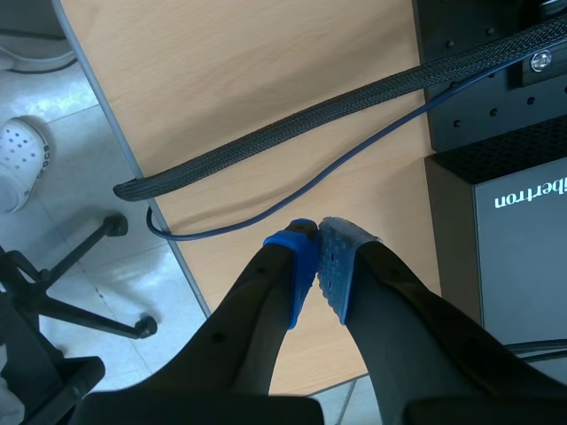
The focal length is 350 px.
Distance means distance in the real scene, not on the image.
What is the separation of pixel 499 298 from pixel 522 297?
0.72 inches

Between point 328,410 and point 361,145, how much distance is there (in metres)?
1.432

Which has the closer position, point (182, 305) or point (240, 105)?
point (240, 105)

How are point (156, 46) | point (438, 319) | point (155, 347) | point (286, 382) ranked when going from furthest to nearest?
1. point (155, 347)
2. point (286, 382)
3. point (156, 46)
4. point (438, 319)

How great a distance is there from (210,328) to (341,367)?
34.9 centimetres

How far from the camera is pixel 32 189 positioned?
0.960 metres

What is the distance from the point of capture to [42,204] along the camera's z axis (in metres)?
1.030

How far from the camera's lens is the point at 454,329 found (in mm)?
71

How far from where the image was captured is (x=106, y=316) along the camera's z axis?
1.203 metres

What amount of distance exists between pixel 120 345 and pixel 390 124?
130.9 cm

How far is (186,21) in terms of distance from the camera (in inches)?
9.61

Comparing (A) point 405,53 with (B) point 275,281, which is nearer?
(B) point 275,281

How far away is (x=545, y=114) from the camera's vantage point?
279mm

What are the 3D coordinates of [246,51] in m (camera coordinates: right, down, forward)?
(-0.029, -0.123, 0.254)

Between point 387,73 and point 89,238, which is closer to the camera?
point 387,73

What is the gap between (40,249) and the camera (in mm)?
1087

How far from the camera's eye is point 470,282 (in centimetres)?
27.2

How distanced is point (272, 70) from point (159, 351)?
50.06 inches

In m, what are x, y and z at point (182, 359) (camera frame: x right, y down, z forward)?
(-0.019, 0.026, 0.064)

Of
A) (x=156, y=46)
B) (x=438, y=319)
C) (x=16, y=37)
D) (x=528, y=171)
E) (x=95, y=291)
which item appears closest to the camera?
(x=438, y=319)

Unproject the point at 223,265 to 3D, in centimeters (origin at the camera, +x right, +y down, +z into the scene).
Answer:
(-5.8, 4.2, 32.3)

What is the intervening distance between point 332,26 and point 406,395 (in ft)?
0.822

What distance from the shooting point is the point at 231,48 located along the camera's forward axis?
0.829 ft
